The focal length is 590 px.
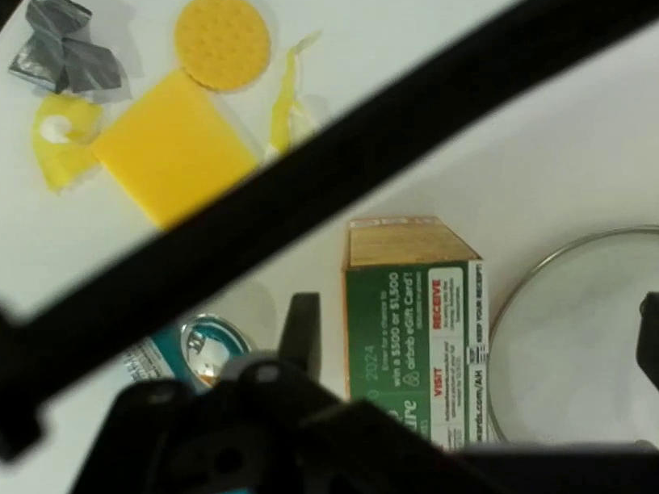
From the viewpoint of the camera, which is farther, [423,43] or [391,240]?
[423,43]

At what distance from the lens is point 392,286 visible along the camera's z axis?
204 mm

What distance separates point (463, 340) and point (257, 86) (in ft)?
0.58

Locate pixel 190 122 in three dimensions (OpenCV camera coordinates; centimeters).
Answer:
(-7.2, -6.5, 31.4)

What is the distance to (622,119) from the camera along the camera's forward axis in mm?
305

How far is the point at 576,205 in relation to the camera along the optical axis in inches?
12.36

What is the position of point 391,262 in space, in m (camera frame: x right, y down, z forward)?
(0.022, 0.005, 0.205)

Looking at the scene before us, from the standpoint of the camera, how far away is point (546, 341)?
327 millimetres

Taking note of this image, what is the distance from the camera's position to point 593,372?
328 millimetres

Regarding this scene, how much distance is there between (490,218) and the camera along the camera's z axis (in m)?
0.32

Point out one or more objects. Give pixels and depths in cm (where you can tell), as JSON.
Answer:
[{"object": "box", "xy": [403, 343], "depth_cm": 20.7}, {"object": "counter", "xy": [572, 149], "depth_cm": 30.9}, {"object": "foil scrap", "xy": [68, 48], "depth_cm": 29.7}, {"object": "glass lid", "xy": [564, 343]}]

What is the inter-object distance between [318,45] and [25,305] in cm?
21.6

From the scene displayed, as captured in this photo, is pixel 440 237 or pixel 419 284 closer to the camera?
pixel 419 284

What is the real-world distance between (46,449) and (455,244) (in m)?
0.28

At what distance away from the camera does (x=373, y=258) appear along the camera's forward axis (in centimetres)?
21.3

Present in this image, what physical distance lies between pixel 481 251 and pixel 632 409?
0.13 meters

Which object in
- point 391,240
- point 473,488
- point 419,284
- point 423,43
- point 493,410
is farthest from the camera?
point 493,410

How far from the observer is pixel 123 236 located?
0.33m
